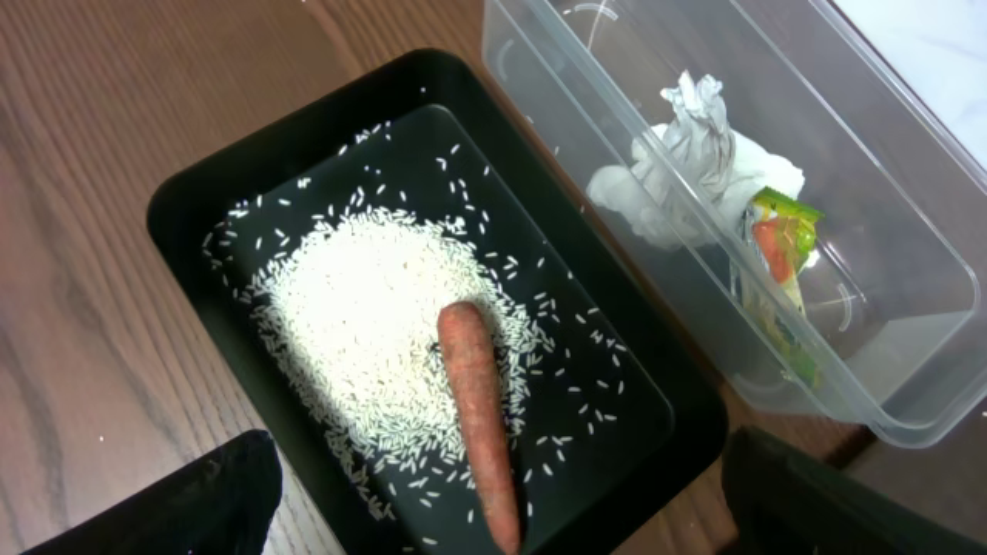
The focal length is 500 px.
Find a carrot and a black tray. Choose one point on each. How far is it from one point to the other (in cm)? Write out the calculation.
Carrot: at (464, 336), depth ≈ 25.7 cm
Black tray: at (633, 463), depth ≈ 27.7 cm
Difference across the image ≈ 11.7 cm
Depth difference = 27.7 - 25.7 = 2.0 cm
Total distance = √(difference across the image² + depth difference²) = √(11.7² + 2.0²) = 11.9 cm
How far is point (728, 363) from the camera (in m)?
0.283
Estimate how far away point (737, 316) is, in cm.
24.4
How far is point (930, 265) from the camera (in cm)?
27.5
